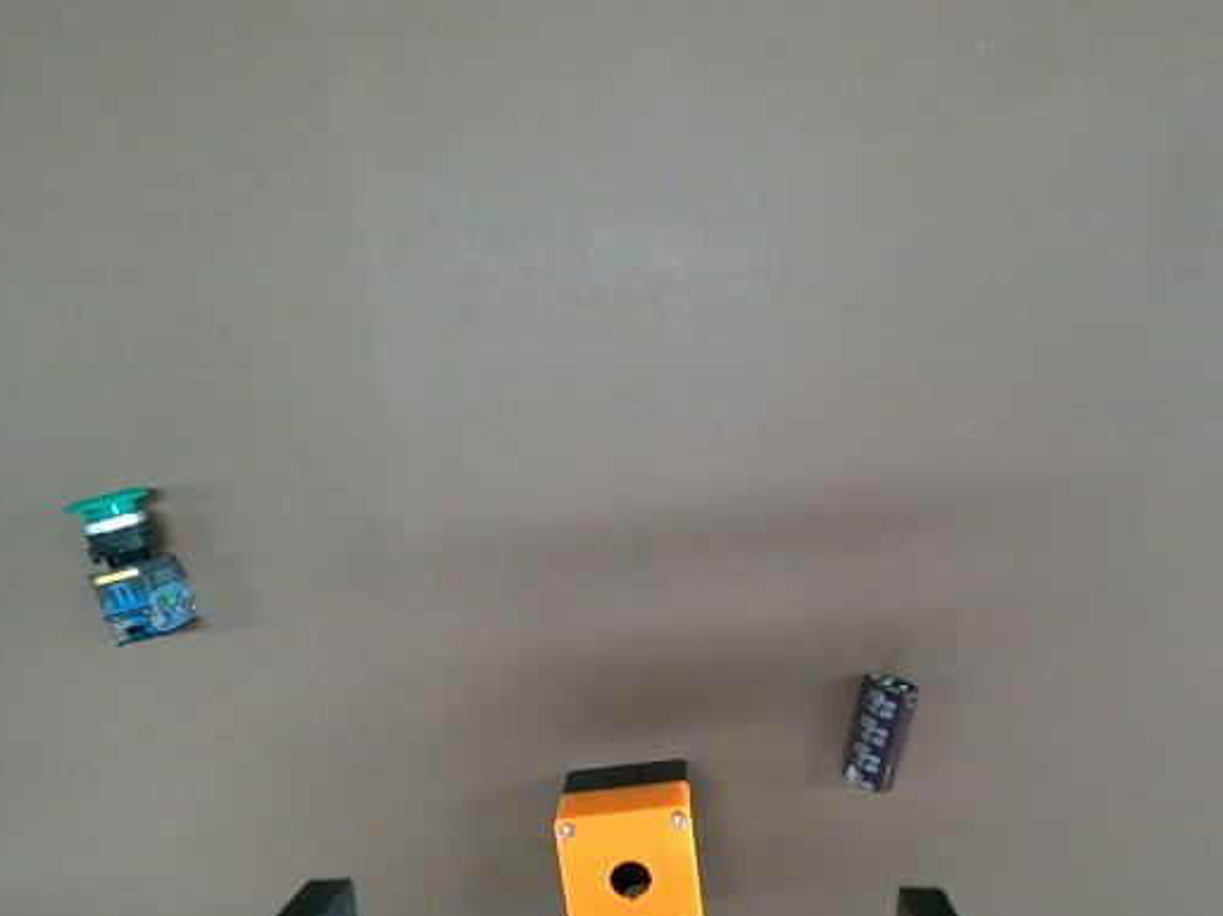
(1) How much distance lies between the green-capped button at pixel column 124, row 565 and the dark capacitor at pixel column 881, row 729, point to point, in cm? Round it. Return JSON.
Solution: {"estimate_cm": 42}
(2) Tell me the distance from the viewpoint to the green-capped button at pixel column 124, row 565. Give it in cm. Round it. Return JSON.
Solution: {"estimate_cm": 48}
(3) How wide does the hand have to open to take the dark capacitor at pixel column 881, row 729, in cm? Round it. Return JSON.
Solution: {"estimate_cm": 3}
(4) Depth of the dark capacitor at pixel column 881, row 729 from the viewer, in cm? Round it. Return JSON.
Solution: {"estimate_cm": 52}
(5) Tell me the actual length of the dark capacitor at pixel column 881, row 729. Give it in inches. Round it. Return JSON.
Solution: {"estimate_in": 3}
